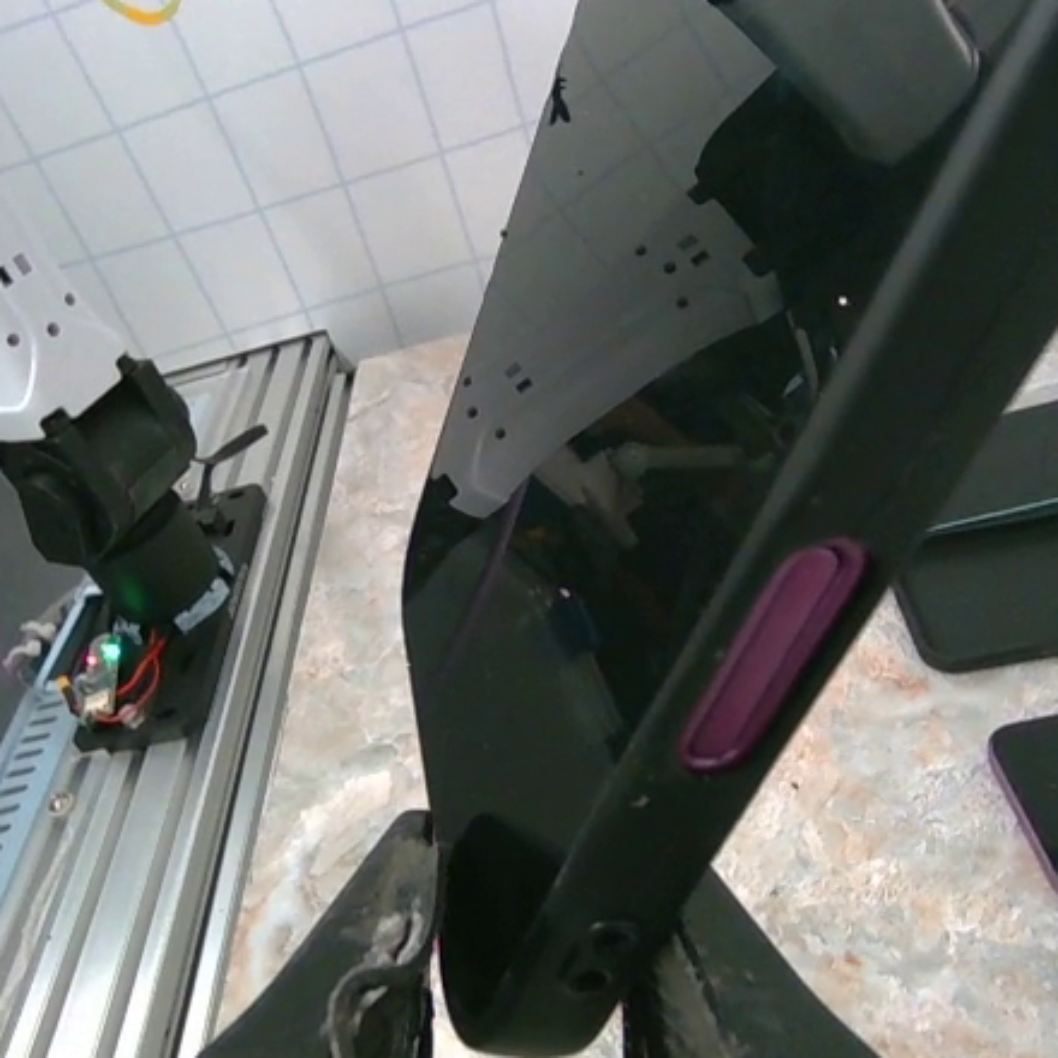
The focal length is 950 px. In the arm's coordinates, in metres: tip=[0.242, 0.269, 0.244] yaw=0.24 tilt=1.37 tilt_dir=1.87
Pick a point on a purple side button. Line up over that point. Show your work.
Purple side button: pixel (773, 652)
Where the gripper would land: below the picture
Error right in the picture ≈ 0.026 m
Error up in the picture ≈ -0.012 m (as if seen from straight overhead; perspective puts the point's pixel above the landing spot)
Picture right, in the arm's axes = (cos(yaw), sin(yaw)) = (cos(0.24), sin(0.24)) = (0.971, 0.238)
Picture up, in the arm's axes = (-sin(yaw), cos(yaw)) = (-0.238, 0.971)
Move = error right · picture right + error up · picture up = 0.026 · (0.971, 0.238) + (-0.012) · (-0.238, 0.971) = (0.028, -0.005) m
New position = tip + move = (0.242, 0.269) + (0.028, -0.005) = (0.270, 0.264) m
Distance to move = √(0.028² + (-0.005)²) = 0.028 m
Lined up before moving (within 0.02 m)? 0.028 ≥ 0.02, so no
